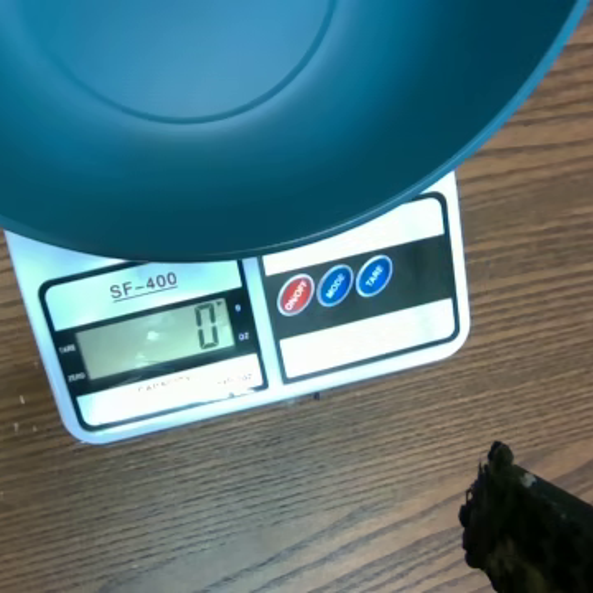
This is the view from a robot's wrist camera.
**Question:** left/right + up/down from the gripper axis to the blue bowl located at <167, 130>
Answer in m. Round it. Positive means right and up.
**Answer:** [-0.02, 0.04]

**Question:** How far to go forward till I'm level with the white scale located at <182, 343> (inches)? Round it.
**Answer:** 4

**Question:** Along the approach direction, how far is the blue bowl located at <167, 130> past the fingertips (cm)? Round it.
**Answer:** 11

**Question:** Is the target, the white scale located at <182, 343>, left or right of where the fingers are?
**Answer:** left

